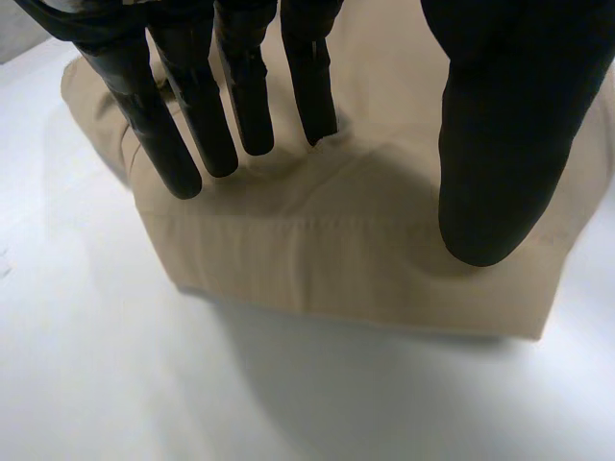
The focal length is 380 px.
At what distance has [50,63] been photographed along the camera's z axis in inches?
23.58

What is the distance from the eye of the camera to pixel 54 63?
1.958 ft

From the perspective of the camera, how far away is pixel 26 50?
0.641 meters

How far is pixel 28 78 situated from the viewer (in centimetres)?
58.6

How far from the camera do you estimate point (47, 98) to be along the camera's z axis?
0.542 m

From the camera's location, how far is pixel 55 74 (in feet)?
1.897
